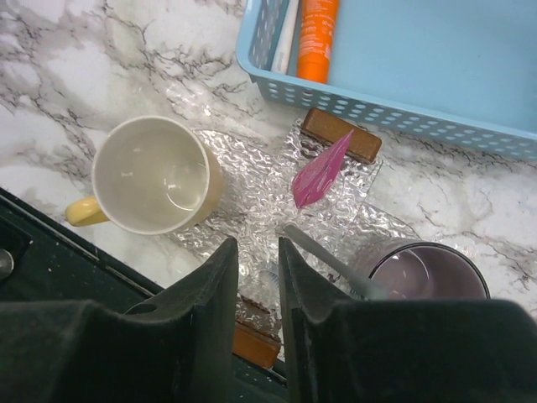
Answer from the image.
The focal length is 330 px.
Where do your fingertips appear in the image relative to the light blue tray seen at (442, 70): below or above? In the image, the fingertips are below the light blue tray seen at (442, 70).
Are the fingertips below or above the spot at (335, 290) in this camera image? The fingertips appear above the spot at (335, 290) in the camera image.
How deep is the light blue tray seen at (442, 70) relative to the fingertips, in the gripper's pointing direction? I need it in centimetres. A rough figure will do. 22 cm along the approach axis.
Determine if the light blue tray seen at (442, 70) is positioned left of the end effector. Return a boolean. false
